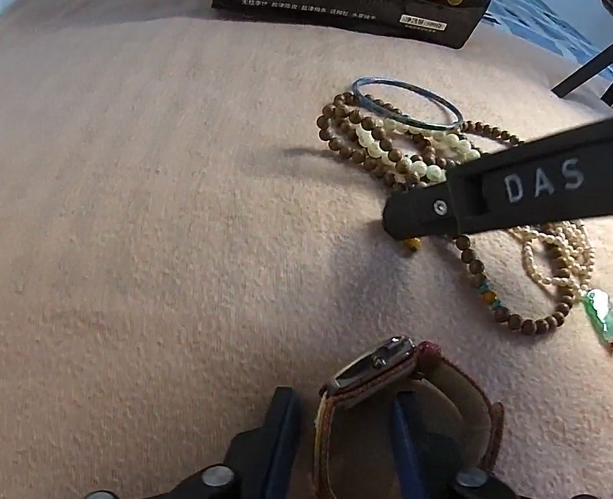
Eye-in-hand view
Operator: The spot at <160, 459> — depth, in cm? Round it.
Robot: 10 cm.
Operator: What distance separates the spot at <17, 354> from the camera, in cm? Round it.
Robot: 11 cm.
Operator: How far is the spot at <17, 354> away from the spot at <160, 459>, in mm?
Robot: 66 mm.
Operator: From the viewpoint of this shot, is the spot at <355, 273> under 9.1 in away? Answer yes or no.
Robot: Yes.
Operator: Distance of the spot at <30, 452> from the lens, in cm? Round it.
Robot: 9 cm.
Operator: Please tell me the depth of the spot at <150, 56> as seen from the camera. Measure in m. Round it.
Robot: 0.23 m.
